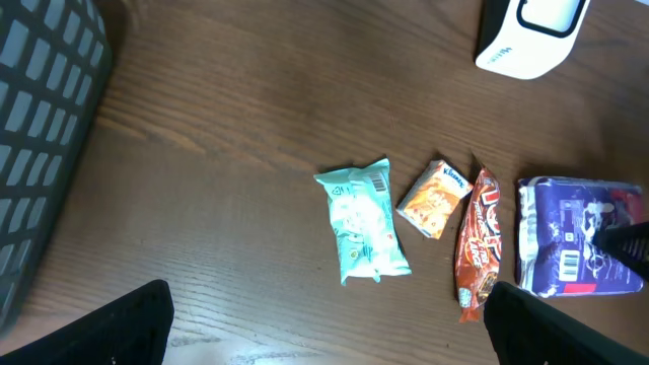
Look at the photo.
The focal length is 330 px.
<question>Need depth of the surface at (287, 158) from the camera. Measure in inches. Round it. Tell me briefly.</question>
<answer>The depth is 14 inches.</answer>
<question>depth of the surface at (541, 166)
Measure in inches. Round it. Tell me briefly.</question>
<answer>Maybe 16 inches.</answer>
<question>How far does the surface at (287, 158) sit from the surface at (515, 102)? Measure in inches. Round it. Tell me briefly.</question>
<answer>Close to 12 inches.</answer>
<question>Please report the distance between the lens and the surface at (515, 102). Measure in inches. Round it. Tell me briefly.</question>
<answer>16 inches, roughly.</answer>
<question>From this vantage point, how far off is the surface at (611, 58)? Measure in inches. Round it. Tell me briefly.</question>
<answer>About 17 inches.</answer>
<question>Find the depth of the surface at (557, 246). Measure in inches. Round it. Tell me briefly.</question>
<answer>Roughly 14 inches from the viewpoint.</answer>
